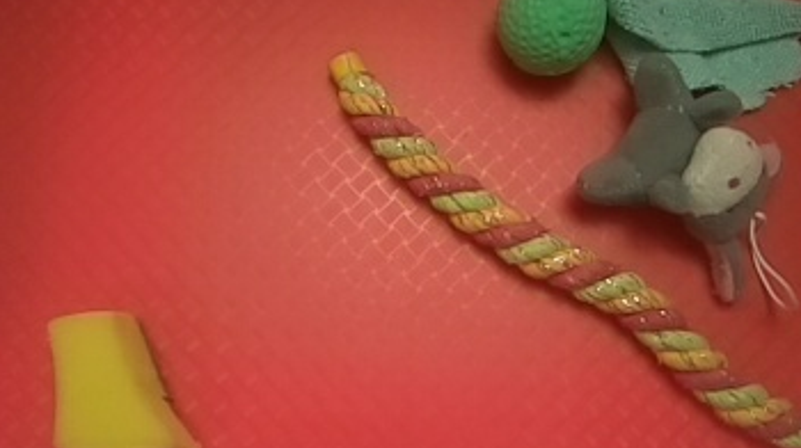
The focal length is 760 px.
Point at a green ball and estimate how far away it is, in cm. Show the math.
Location: (552, 17)
Opposite edges: (497, 19), (605, 19)
Span in pixels = 605 - 497 = 108 px
Actual span ≈ 3.8 cm
Distance = focal length * actual span / span in pixels = 760 * 3.8 / 108 = 26.7 cm
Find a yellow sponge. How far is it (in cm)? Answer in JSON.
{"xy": [115, 396], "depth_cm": 26.0}
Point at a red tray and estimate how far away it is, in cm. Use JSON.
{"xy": [124, 28], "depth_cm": 30.8}
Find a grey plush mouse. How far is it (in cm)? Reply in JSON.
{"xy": [690, 170], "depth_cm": 25.7}
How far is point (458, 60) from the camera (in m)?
0.299
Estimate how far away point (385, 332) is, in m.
0.290
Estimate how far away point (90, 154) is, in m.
0.303
